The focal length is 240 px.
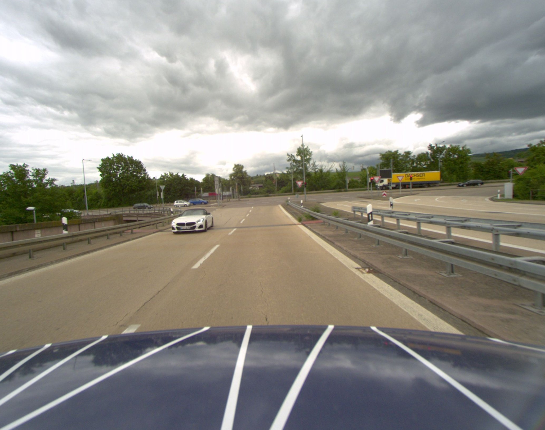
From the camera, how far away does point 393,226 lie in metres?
11.1

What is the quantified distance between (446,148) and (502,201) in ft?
156

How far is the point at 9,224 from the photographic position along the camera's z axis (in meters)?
27.8

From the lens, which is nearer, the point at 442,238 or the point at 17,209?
the point at 442,238

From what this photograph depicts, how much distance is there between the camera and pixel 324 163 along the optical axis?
229ft

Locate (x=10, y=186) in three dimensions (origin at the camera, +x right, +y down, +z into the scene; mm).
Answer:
(-31758, -3405, 26176)

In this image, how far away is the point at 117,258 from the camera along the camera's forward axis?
7660 mm

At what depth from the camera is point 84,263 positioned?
6984mm

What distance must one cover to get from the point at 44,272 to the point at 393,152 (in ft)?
239

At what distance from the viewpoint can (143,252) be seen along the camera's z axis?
856cm

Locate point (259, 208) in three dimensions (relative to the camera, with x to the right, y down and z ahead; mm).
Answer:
(-1982, -886, 32935)

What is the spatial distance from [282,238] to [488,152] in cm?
8029

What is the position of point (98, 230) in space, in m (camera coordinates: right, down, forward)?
(-8.77, 0.78, 11.39)

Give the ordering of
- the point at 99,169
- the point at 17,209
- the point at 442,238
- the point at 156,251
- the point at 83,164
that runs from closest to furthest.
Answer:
the point at 442,238, the point at 156,251, the point at 17,209, the point at 83,164, the point at 99,169

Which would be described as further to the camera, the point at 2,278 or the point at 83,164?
the point at 83,164

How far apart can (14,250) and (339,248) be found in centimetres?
916

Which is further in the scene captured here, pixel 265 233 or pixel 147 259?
pixel 265 233

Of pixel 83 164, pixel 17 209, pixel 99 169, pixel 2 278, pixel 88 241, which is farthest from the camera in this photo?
pixel 99 169

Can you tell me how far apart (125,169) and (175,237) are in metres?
67.2

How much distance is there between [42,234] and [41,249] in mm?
2092

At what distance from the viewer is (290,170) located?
6942 centimetres

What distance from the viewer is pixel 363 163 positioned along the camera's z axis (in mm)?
56886

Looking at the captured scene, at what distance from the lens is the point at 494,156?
65.4 meters
